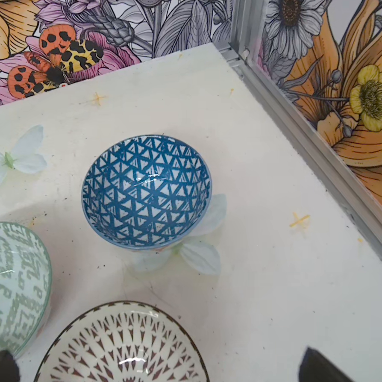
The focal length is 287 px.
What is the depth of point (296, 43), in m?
0.404
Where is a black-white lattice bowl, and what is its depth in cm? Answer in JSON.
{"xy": [122, 379], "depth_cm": 22.1}
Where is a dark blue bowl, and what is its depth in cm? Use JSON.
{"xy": [146, 189], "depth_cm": 30.8}
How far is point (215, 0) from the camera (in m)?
0.450
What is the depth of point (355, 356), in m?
0.230
